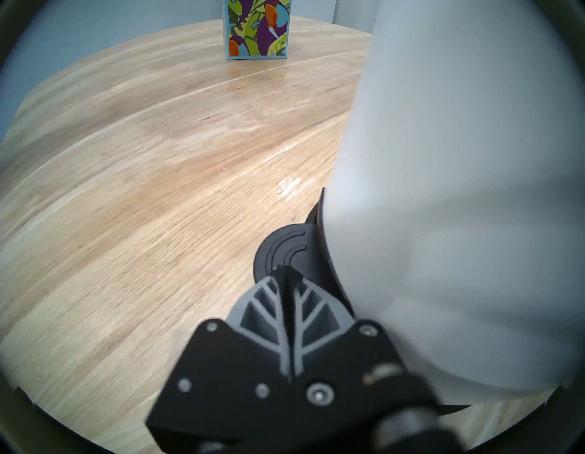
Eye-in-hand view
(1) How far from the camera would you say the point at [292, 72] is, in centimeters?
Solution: 34 cm.
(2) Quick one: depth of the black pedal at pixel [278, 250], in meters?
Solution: 0.14 m.
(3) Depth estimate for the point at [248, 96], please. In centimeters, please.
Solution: 28 cm.
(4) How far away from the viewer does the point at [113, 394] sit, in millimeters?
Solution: 90 mm.
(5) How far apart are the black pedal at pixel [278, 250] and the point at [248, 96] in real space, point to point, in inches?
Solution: 9 in.
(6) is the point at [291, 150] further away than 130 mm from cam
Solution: Yes.
